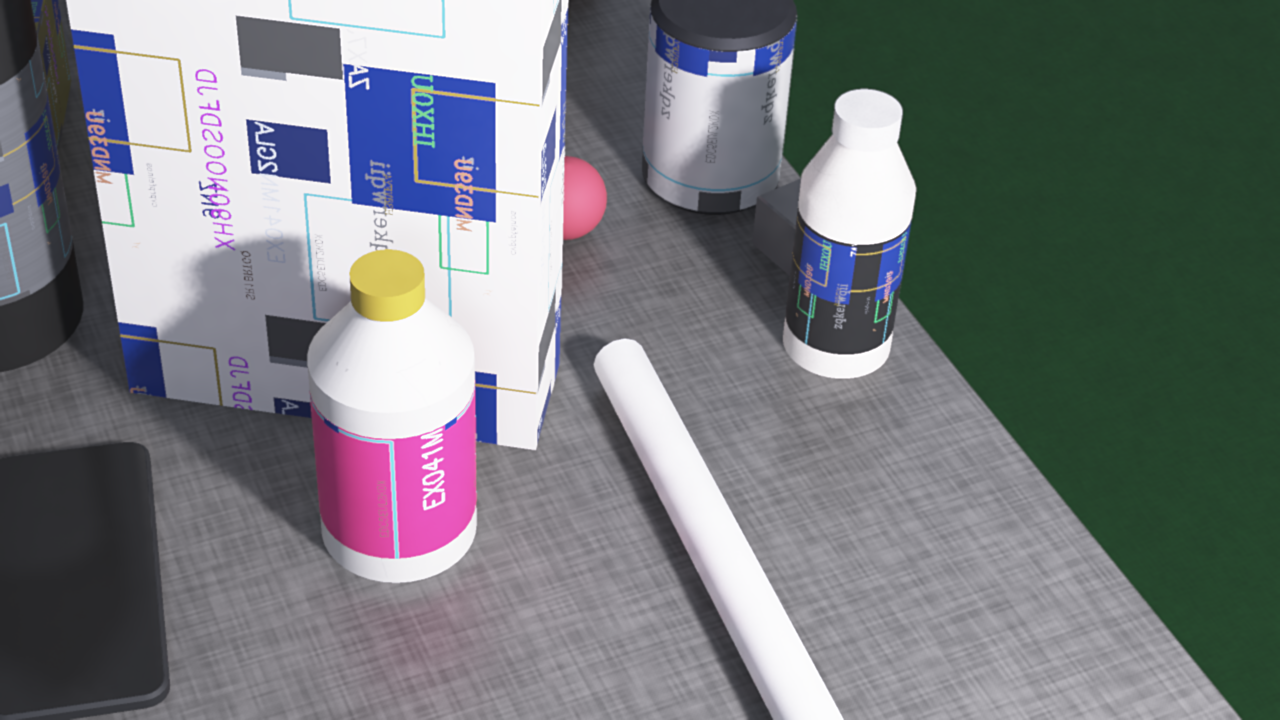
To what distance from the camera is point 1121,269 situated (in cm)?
261.5

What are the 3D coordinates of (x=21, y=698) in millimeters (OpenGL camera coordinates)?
(-249, -136, -861)

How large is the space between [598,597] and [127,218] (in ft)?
0.86

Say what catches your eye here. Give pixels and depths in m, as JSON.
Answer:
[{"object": "can", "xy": [716, 101], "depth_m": 1.073}]

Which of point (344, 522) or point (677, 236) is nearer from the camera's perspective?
point (344, 522)

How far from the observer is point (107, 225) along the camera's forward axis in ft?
3.08

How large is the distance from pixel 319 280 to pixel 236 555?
0.12 meters

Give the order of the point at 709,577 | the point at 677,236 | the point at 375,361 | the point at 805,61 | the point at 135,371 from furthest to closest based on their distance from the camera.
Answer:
1. the point at 805,61
2. the point at 677,236
3. the point at 135,371
4. the point at 709,577
5. the point at 375,361

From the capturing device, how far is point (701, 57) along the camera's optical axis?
3.469ft

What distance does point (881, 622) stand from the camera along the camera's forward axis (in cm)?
92.1

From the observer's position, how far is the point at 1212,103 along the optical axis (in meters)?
2.89

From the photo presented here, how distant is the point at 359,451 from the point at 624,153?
34.1 centimetres

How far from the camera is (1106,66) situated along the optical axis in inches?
115.84

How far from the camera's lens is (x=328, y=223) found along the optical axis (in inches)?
36.15

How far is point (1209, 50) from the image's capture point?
2983 millimetres

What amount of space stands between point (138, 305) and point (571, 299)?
21.8cm

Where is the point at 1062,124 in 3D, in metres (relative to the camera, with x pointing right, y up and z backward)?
(0.559, 0.312, -2.836)

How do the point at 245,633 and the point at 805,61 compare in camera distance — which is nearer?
the point at 245,633
